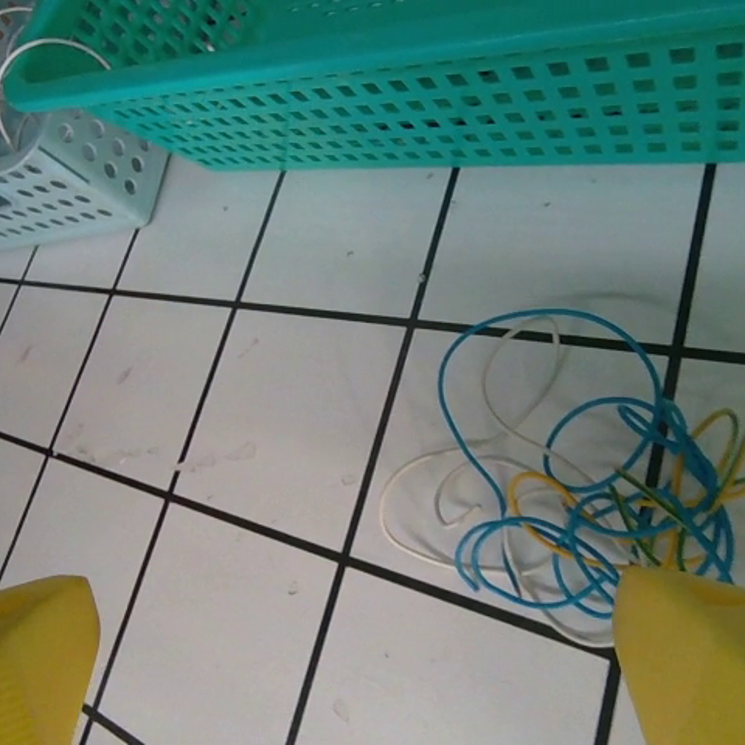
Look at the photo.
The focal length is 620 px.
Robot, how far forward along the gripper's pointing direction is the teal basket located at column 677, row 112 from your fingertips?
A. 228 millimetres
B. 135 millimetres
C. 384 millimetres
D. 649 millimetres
B.
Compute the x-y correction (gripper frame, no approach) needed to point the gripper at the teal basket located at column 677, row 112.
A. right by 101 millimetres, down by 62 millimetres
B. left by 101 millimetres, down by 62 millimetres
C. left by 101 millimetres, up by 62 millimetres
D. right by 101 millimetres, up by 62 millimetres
D.
